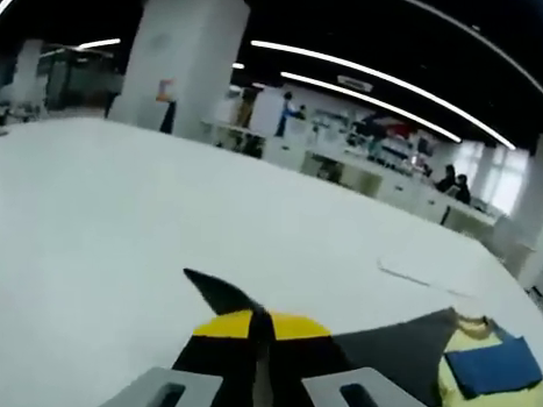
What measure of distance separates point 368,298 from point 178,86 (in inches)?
104.38

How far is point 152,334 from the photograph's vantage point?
7.52 inches

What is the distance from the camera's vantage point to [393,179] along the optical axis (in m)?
2.18

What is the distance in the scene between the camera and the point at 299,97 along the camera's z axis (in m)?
6.11

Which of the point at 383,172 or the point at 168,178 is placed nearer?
the point at 168,178

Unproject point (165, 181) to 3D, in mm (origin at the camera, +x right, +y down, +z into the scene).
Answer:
(-253, -52, 553)

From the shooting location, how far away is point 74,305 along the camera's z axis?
177mm

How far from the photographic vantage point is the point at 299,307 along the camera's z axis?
0.29 metres

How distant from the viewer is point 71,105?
347.7 centimetres

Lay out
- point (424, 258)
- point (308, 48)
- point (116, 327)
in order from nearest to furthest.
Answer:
point (116, 327) → point (424, 258) → point (308, 48)

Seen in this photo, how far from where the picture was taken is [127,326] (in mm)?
187

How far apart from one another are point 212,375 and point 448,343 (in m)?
0.38

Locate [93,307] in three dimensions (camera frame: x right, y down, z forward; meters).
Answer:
(-0.180, 0.106, 0.187)

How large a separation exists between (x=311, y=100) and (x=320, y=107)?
30.5 cm

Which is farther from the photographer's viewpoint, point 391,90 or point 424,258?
point 391,90

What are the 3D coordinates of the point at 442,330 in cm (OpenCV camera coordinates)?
(27.1, 19.6, 27.9)

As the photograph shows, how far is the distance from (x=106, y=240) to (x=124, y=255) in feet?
0.15

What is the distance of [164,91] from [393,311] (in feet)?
8.86

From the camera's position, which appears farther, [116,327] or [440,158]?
[440,158]

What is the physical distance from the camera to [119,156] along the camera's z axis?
0.64 m

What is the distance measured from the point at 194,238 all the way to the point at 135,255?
10.4 cm

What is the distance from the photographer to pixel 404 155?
5215 mm

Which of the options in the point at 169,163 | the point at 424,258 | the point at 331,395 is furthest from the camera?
the point at 169,163
